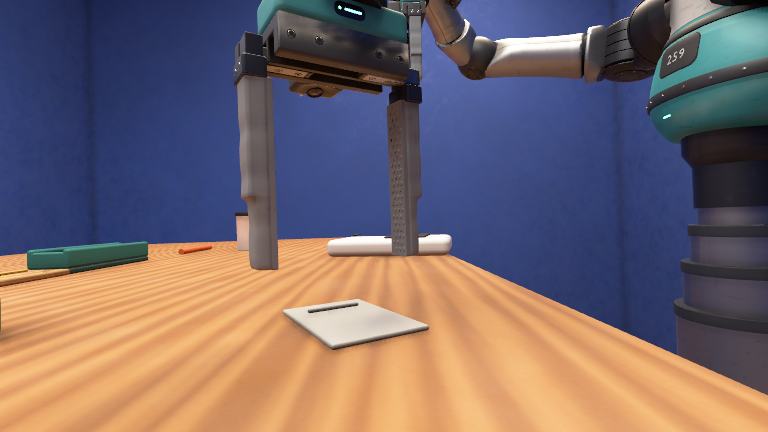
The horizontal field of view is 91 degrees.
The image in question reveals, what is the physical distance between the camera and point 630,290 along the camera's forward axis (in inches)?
89.18

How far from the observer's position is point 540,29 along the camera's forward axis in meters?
2.319

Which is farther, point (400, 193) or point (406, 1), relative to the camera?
point (406, 1)

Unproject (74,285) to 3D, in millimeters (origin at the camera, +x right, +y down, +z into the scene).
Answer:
(-327, 73, 403)

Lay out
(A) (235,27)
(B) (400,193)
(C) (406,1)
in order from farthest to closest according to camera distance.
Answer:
(A) (235,27) → (C) (406,1) → (B) (400,193)

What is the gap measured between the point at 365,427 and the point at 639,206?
2525 mm

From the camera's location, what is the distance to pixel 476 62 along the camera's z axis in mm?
811

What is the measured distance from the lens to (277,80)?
226.4 centimetres

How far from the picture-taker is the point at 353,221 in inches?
89.36

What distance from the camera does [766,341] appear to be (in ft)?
1.548

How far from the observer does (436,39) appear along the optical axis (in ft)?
2.599

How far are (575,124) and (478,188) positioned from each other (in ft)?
2.341

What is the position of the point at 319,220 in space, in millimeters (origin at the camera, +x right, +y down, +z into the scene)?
(-383, 27, 2263)

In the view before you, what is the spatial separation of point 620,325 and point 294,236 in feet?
6.697

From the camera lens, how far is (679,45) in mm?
537

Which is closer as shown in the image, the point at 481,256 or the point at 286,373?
the point at 286,373

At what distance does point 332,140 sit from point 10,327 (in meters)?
2.103

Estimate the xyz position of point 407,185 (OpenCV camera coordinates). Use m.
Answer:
(0.015, -0.019, 0.242)

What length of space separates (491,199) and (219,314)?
2.189 metres

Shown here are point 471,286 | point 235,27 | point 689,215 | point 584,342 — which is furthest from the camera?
point 235,27

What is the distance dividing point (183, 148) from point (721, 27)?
238.7 centimetres

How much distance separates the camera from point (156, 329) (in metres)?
0.219

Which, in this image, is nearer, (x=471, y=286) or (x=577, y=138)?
(x=471, y=286)
